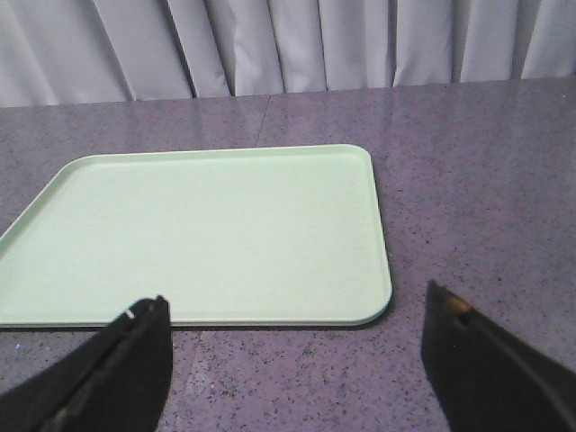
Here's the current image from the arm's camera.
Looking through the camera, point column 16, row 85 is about 30.2 inches away.
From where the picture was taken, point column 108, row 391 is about 3.2 inches away.
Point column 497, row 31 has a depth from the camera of 24.9 inches.
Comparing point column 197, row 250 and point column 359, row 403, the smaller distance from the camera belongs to point column 359, row 403.
